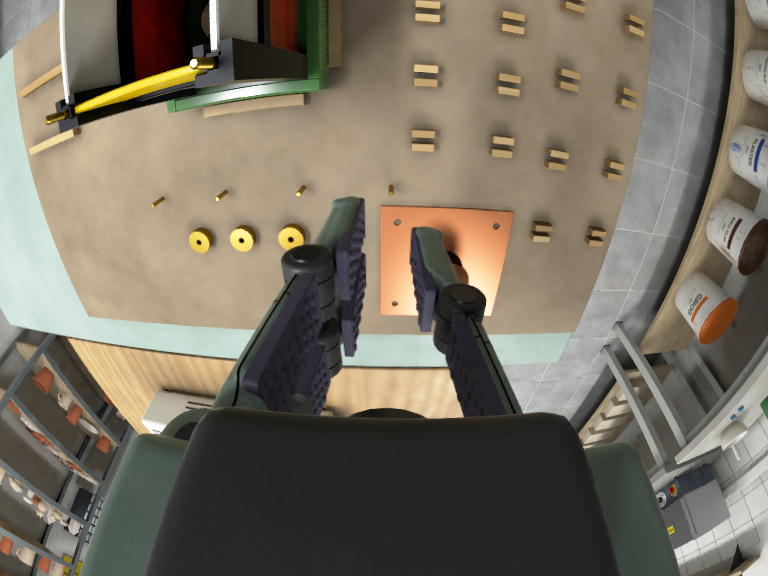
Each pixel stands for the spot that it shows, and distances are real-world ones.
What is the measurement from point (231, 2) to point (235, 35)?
1.6 centimetres

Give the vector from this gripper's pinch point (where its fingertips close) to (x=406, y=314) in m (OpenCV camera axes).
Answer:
(0.024, 0.039, 0.238)

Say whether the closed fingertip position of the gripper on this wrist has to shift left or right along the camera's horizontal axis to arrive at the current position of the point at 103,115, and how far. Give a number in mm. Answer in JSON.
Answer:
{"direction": "left", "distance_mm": 155}

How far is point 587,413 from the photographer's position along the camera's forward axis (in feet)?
6.76

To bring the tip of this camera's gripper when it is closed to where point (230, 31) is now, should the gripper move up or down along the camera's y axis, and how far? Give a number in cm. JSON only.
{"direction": "up", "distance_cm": 9.8}

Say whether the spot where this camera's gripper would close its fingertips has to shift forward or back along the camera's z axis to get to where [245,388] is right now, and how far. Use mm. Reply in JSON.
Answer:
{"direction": "back", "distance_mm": 76}

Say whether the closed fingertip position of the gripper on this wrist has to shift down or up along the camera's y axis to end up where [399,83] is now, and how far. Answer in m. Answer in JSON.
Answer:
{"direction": "up", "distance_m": 0.157}

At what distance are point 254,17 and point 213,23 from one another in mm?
42

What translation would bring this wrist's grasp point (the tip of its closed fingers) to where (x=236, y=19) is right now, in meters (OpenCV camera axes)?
(-0.066, -0.108, -0.030)

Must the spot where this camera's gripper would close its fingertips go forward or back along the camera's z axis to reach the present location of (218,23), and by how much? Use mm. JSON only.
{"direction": "back", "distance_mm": 43}

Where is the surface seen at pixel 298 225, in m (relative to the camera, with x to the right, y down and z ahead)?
(-0.082, -0.060, 0.311)

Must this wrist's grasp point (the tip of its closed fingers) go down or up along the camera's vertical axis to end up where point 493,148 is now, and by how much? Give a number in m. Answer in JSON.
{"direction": "up", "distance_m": 0.110}

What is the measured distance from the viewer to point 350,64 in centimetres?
22.7

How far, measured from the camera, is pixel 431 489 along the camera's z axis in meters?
0.02

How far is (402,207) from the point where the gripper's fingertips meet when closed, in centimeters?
17.8

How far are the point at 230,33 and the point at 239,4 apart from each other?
0.062ft

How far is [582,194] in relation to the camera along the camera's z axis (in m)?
0.28

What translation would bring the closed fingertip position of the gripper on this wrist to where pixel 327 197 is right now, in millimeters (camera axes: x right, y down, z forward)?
(-53, -74, 164)

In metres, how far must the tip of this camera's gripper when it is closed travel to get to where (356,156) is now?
0.18

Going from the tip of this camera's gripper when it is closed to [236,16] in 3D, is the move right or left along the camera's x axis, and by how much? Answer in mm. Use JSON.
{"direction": "left", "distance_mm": 66}
